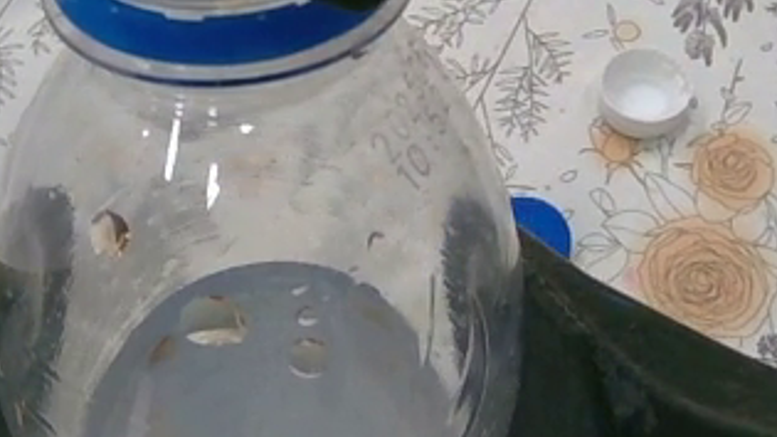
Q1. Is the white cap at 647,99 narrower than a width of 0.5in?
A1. no

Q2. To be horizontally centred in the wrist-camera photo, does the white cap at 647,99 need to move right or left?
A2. left

